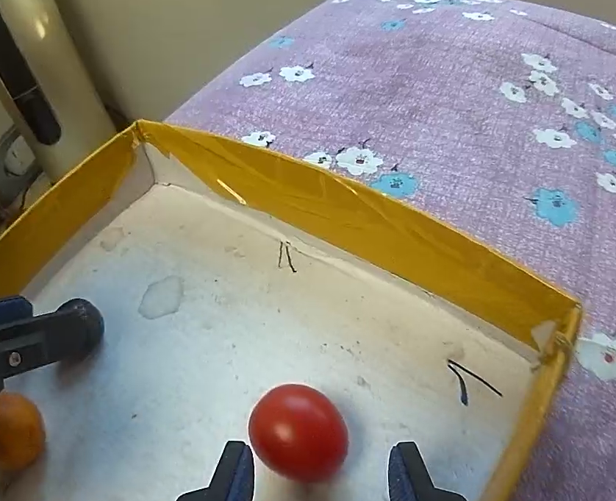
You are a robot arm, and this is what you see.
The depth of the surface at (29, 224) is 195mm.
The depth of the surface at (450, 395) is 149mm.
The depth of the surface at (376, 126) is 265mm.
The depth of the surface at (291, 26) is 408mm.
